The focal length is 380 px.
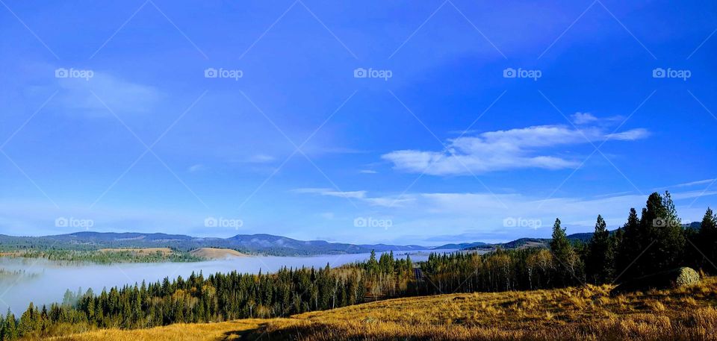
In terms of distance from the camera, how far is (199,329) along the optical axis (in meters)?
26.5

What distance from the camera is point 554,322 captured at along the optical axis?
50.3ft

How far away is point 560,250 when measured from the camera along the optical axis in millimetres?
68812

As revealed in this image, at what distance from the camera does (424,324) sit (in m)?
11.9

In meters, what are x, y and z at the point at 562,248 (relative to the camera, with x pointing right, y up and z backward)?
(36.38, -14.02, -68.56)

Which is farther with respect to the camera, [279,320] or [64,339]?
[279,320]

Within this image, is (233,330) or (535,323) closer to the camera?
(535,323)

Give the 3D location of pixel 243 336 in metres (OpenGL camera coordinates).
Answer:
(-7.32, -10.56, -24.31)

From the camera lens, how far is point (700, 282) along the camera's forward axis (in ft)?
59.3

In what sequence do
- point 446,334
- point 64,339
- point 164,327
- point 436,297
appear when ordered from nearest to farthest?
point 446,334 < point 64,339 < point 164,327 < point 436,297

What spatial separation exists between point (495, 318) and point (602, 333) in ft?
39.0

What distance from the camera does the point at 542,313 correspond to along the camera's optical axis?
725 inches

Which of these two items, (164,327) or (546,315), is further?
(164,327)

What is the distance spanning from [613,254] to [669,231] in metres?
18.9

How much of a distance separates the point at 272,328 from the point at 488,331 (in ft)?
49.0

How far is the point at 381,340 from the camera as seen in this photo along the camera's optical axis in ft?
30.9

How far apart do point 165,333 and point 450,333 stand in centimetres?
1593

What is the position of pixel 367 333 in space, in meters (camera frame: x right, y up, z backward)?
(0.23, -4.32, -10.12)

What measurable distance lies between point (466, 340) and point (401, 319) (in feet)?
27.7

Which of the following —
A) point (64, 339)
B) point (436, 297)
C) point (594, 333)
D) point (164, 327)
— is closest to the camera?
point (594, 333)

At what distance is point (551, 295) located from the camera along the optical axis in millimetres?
24688

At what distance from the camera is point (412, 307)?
111ft

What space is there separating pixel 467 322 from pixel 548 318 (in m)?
3.57
